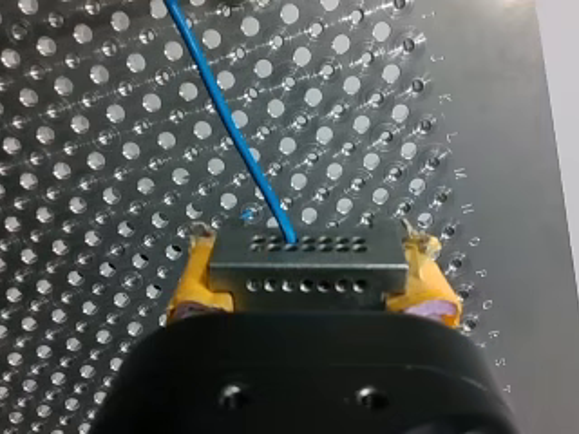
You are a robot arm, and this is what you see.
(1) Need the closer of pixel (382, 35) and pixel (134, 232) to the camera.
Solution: pixel (382, 35)
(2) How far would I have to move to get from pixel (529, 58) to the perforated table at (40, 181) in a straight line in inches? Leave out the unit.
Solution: 10.2
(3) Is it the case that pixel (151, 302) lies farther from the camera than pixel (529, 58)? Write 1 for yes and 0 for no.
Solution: 1
